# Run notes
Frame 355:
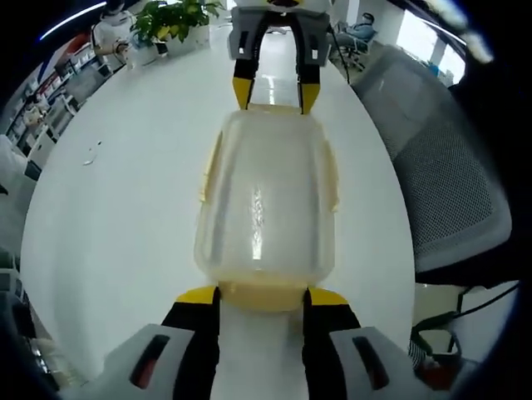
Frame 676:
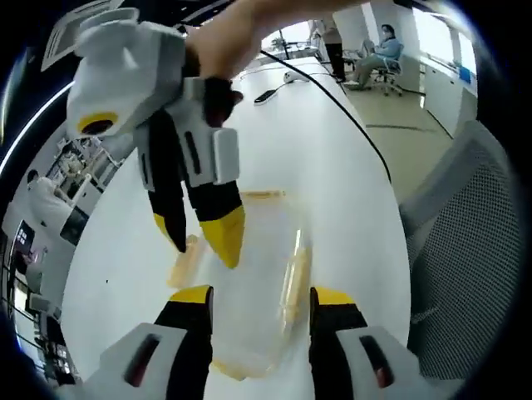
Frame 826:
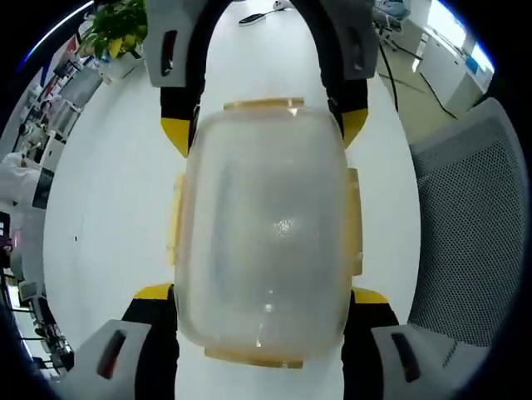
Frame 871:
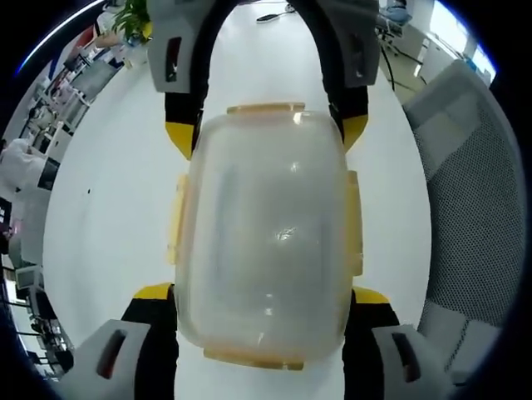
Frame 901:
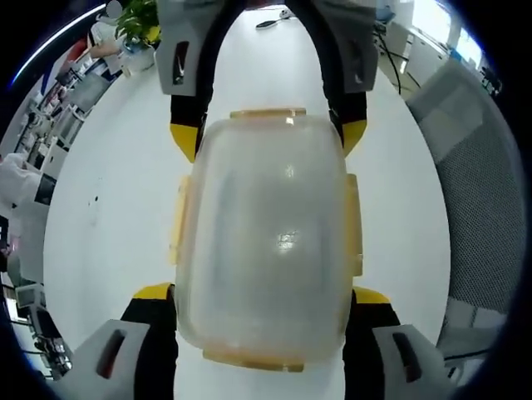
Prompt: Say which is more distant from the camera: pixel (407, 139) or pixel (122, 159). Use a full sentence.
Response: In terms of distance to the camera, between pixel (407, 139) and pixel (122, 159) the larger belongs to pixel (122, 159).

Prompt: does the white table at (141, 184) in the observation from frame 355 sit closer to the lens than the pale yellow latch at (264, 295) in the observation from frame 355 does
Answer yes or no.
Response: No

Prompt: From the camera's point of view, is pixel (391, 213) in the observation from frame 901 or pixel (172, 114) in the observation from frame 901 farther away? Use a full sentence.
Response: Comparing how far pixel (172, 114) in the observation from frame 901 and pixel (391, 213) in the observation from frame 901 are from the camera, the farther is pixel (391, 213) in the observation from frame 901.

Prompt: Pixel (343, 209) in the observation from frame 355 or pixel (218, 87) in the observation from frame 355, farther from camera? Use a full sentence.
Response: Out of pixel (343, 209) in the observation from frame 355 and pixel (218, 87) in the observation from frame 355, the one further from the camera is pixel (218, 87) in the observation from frame 355.

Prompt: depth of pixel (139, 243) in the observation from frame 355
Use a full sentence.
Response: The camera depth at pixel (139, 243) in the observation from frame 355 is 6.9 in.

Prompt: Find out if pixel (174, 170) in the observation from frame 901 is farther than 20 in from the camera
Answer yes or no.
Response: No

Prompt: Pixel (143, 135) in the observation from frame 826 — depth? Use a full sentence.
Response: From the lens, pixel (143, 135) in the observation from frame 826 is about 9.1 in away.

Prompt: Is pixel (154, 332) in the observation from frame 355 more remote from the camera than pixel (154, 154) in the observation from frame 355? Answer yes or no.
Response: No

